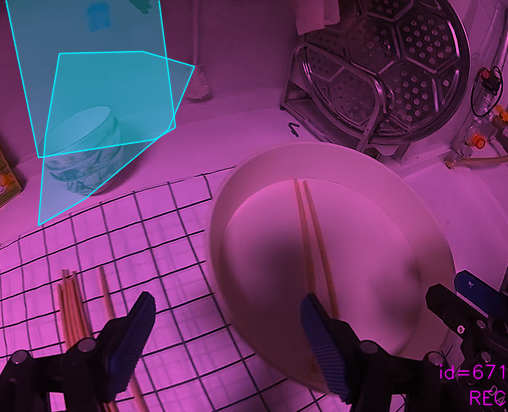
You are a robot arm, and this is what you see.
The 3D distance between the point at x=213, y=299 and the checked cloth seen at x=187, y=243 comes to 0.07 meters.
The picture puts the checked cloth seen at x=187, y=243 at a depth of 0.28 meters.
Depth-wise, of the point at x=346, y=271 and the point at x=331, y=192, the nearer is the point at x=346, y=271.
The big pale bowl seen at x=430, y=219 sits 0.27 meters from the camera.
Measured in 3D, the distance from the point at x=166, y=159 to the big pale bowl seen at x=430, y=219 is 0.39 meters.
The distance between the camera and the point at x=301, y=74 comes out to 0.43 meters.
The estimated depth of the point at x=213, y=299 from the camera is 0.25 meters.
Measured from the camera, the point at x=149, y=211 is 0.29 meters away.
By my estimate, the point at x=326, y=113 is 0.41 meters from the camera.
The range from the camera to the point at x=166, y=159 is 0.37 meters.
